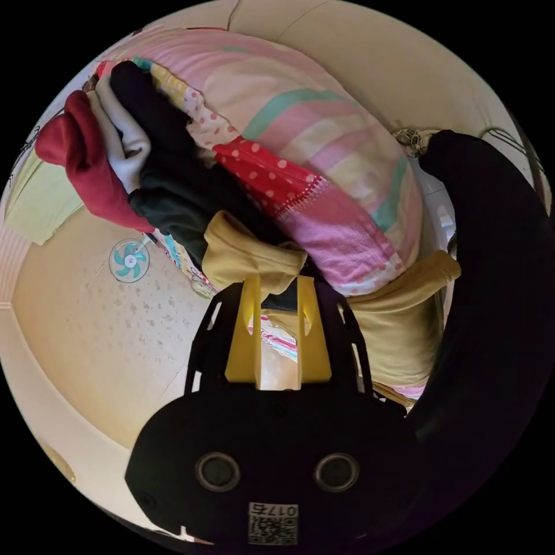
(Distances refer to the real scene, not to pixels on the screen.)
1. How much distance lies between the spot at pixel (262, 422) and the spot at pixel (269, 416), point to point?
That's roughly 0.003 m.
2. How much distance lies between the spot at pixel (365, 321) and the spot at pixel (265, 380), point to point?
That's roughly 1.655 m.
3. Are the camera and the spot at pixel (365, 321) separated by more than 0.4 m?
no
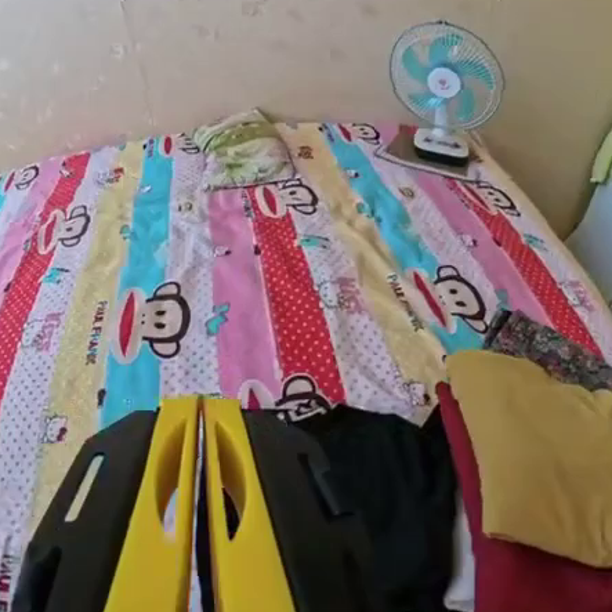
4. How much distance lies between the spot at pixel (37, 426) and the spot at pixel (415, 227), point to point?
That's roughly 0.896 m.
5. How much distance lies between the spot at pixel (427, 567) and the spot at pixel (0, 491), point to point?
That's roughly 0.614 m.
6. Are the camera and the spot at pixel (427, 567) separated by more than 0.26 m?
yes
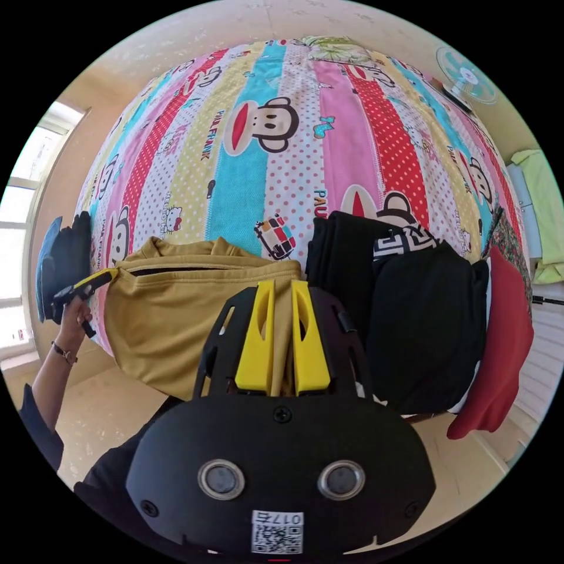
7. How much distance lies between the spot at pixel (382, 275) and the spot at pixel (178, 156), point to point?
That's roughly 0.449 m.
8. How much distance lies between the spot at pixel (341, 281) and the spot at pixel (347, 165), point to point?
That's roughly 0.208 m.
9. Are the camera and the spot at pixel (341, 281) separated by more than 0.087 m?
yes
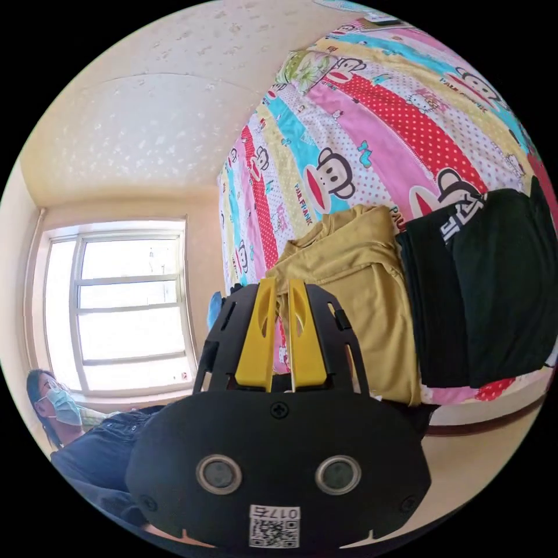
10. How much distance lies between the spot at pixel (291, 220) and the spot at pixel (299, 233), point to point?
That's roughly 0.063 m.
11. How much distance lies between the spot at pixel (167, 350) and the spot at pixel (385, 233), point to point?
That's roughly 1.663 m.
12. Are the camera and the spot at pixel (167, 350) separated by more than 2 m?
no
